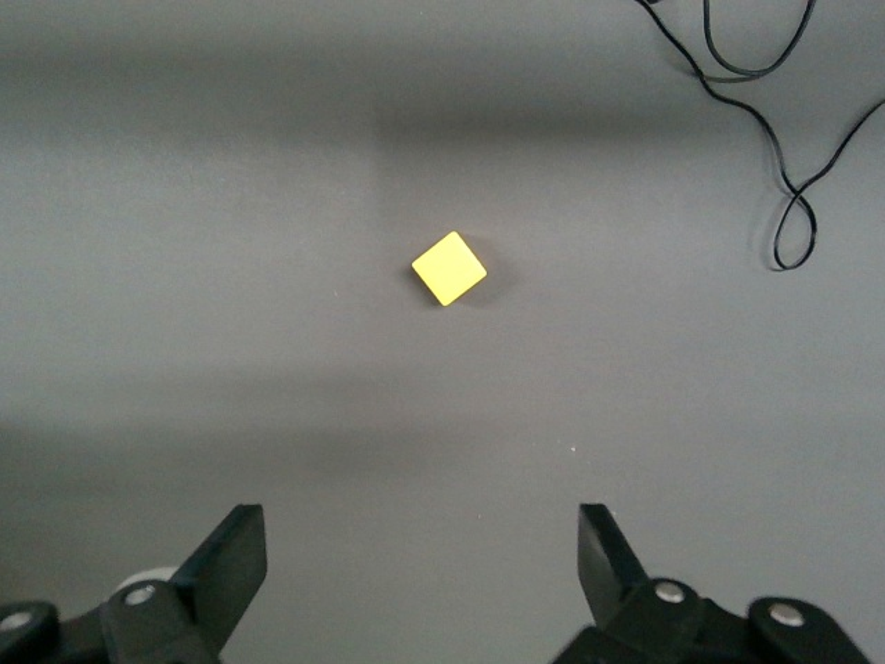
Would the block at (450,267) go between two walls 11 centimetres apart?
yes

